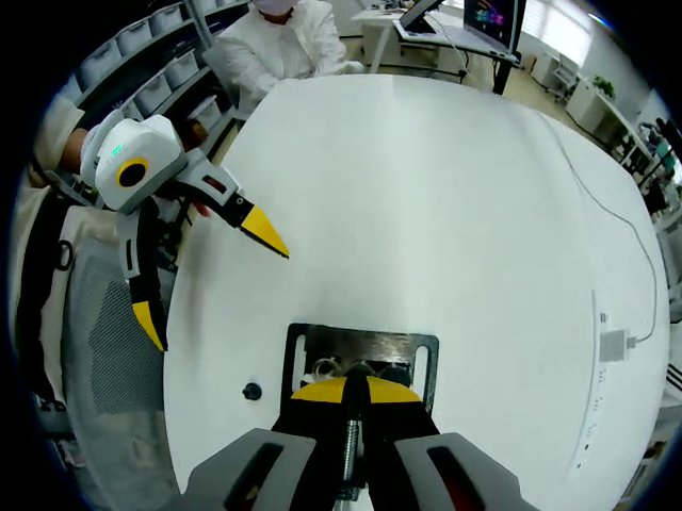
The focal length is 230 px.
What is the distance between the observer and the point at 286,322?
20.6cm

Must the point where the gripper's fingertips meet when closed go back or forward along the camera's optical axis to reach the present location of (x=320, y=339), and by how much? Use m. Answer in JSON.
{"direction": "forward", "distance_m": 0.031}

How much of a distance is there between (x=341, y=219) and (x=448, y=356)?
173mm

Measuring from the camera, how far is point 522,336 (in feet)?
0.587

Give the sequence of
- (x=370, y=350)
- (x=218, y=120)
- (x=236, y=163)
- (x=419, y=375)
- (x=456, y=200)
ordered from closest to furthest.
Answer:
(x=370, y=350), (x=419, y=375), (x=456, y=200), (x=236, y=163), (x=218, y=120)

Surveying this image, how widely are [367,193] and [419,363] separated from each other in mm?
185

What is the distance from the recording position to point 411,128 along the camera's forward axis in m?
0.276

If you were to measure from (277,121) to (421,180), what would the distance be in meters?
0.266

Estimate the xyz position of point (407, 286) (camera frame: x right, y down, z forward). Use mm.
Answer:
(52, 15, 207)

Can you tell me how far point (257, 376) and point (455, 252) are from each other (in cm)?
23.5

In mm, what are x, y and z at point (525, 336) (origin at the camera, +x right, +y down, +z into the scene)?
(183, 70, 178)

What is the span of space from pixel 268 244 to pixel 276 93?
42.1 centimetres

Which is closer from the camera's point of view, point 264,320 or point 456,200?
point 264,320

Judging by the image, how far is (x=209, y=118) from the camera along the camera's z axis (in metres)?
1.228

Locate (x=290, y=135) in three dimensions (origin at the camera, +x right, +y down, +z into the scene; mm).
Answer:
(-94, -207, 292)

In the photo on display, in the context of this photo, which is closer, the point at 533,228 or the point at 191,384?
the point at 191,384

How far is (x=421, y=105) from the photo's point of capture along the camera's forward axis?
0.297m

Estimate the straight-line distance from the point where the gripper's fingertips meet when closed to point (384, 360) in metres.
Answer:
0.028

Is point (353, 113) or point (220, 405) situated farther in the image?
point (353, 113)

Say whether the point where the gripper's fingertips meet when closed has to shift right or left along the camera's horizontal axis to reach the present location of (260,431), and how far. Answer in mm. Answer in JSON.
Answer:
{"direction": "left", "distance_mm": 33}

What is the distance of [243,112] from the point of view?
638mm

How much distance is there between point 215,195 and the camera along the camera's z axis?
0.149 meters

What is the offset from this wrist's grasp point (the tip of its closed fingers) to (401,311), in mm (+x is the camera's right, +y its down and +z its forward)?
(41, -25, 75)

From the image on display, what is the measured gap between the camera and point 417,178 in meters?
0.245

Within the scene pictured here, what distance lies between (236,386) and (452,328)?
0.223 m

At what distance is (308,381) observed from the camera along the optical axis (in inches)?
5.67

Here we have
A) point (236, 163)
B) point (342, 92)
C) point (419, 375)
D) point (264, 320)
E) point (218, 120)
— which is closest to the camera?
point (419, 375)
